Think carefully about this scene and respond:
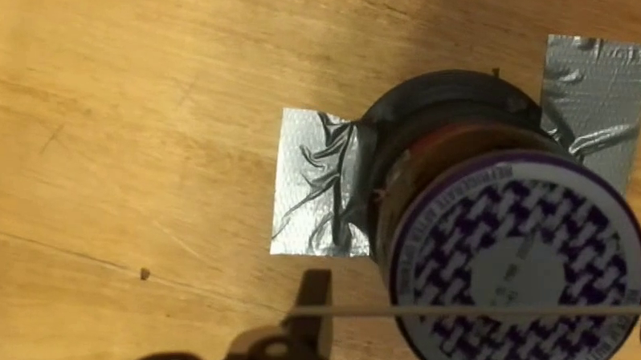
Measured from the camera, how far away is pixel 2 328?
0.31m

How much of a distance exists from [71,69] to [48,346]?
0.14m

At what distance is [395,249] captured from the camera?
14.3 cm

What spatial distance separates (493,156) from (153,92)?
0.19 m

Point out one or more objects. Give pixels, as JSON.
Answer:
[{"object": "thin pale rubber band", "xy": [361, 312]}]

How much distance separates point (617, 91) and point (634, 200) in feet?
0.17

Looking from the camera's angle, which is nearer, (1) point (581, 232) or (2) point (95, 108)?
(1) point (581, 232)

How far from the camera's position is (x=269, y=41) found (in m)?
0.27

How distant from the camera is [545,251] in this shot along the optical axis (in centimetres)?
13.9

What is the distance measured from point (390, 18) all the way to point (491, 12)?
0.148 feet

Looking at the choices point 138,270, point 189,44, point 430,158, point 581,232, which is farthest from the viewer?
point 138,270

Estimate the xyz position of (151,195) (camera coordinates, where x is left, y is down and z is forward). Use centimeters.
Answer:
(8.0, 0.8, 29.0)

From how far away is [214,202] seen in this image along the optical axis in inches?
11.34

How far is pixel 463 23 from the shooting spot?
0.26 meters

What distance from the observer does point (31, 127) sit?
0.29 m

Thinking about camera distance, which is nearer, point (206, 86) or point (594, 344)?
point (594, 344)

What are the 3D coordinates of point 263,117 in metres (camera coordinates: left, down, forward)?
(0.026, -0.029, 0.278)

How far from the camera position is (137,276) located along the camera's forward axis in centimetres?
29.9
